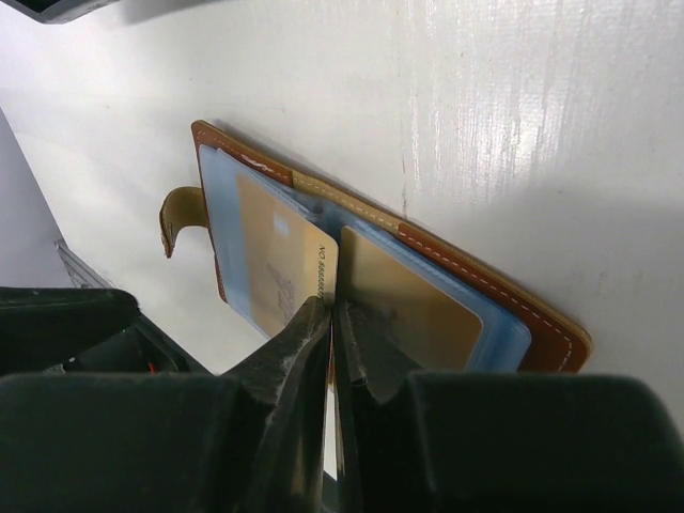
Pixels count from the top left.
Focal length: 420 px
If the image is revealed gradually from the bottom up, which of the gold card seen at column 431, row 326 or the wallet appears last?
the wallet
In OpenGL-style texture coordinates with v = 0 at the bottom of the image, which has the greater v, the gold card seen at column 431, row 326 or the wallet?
the wallet
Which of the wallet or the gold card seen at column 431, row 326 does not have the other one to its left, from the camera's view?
the wallet
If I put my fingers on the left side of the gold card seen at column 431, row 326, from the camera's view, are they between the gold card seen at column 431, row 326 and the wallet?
yes
